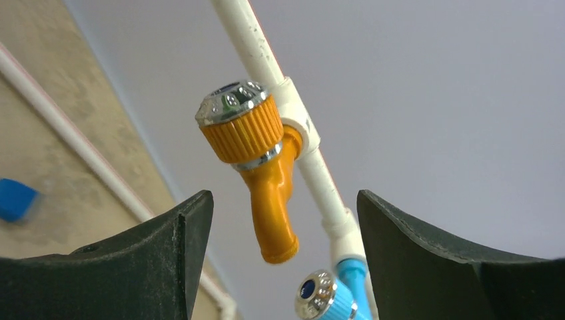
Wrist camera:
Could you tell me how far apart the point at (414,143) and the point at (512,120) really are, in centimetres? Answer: About 18.8 cm.
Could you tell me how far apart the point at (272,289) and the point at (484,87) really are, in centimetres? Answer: About 66.5 cm.
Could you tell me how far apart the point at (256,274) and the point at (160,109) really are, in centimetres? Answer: About 46.5 cm.
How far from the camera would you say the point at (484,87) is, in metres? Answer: Somewhere near 0.546 m.
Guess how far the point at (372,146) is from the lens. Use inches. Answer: Roughly 23.6 in.
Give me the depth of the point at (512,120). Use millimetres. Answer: 560 mm or so.
